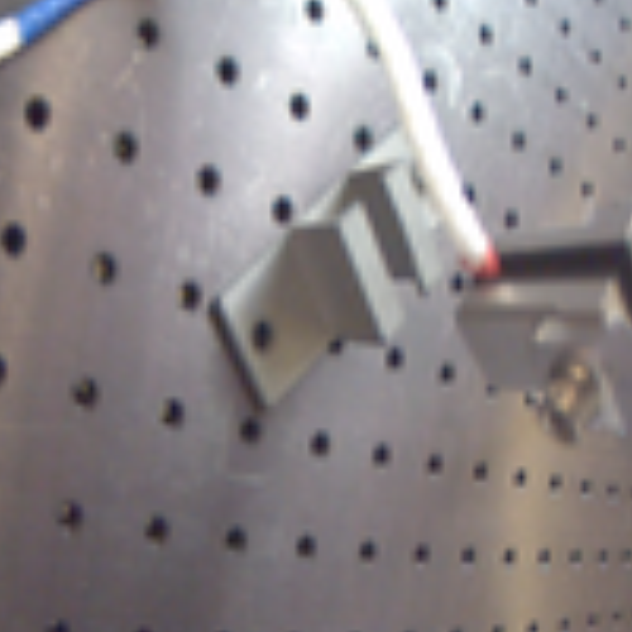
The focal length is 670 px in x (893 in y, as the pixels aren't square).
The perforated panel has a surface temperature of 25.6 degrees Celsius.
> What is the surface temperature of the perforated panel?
25.6 degrees Celsius
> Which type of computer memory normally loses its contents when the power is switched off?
RAM (random-access memory)
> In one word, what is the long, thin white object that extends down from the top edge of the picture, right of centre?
Cable
> How far is the fixture at (331, 287) from where the picture was taken? Reply in plain English.
188 millimeters, roughly.
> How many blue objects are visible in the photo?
One
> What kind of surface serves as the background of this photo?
It is a grey metallic surface with a regular grid of round holes.
